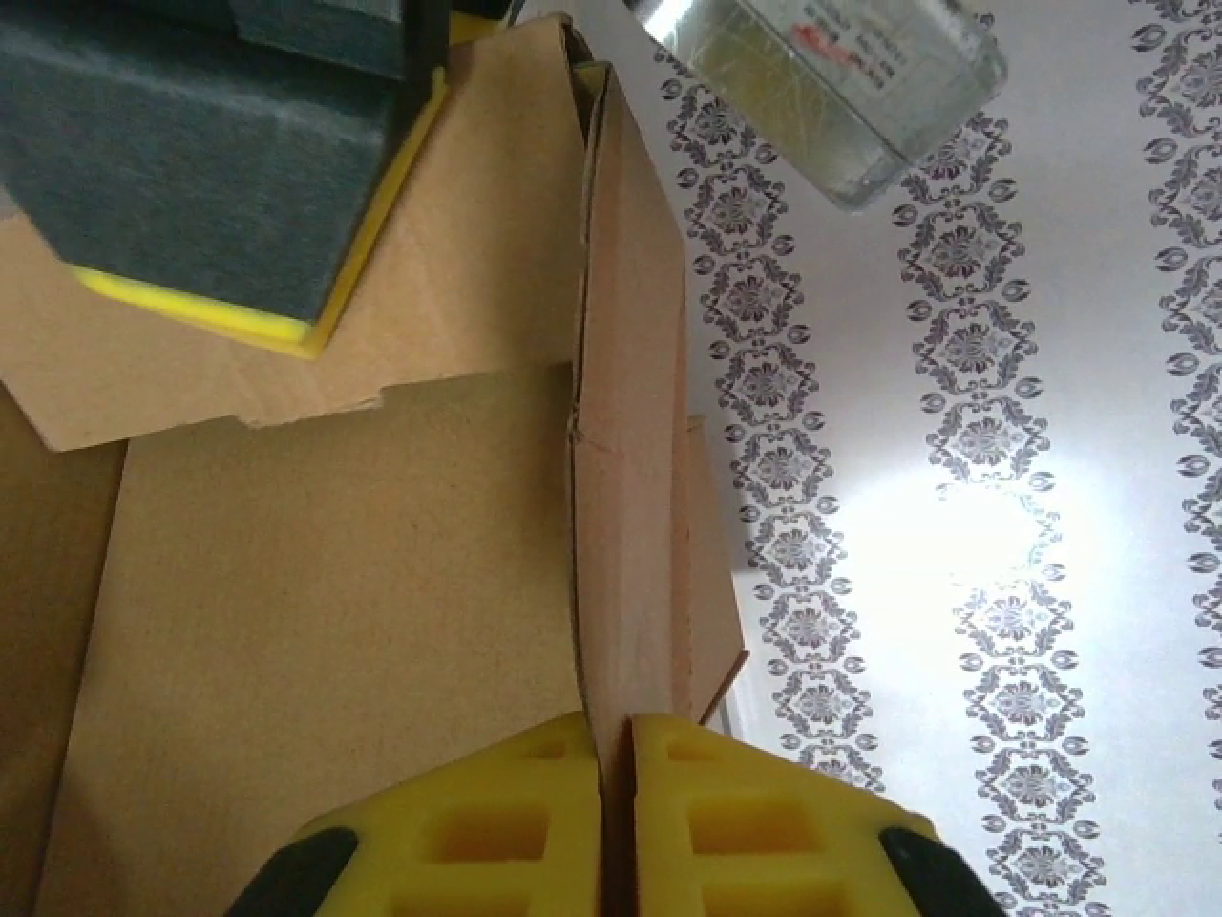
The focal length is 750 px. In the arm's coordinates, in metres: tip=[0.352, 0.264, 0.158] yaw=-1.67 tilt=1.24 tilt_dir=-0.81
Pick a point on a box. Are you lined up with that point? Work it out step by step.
Box: at (281, 619)
Where the gripper would land if it went straight down: (21, 748)
Error right in the picture ≈ 0.017 m
Error up in the picture ≈ 0.025 m
Picture right, in the arm's axes = (cos(yaw), sin(yaw)) = (cos(-1.67), sin(-1.67)) = (-0.099, -0.995)
Picture up, in the arm's axes = (-sin(yaw), cos(yaw)) = (0.995, -0.099)
Move = error right × picture right + error up × picture up = 0.017 × (-0.099, -0.995) + 0.025 × (0.995, -0.099) = (0.023, -0.019) m
Target = tip + move = (0.352, 0.264) + (0.023, -0.019) = (0.375, 0.245) m
Distance to move = √(0.023² + (-0.019)²) = 0.030 m
Lined up (within 0.02 m)? 0.030 ≥ 0.02, so no
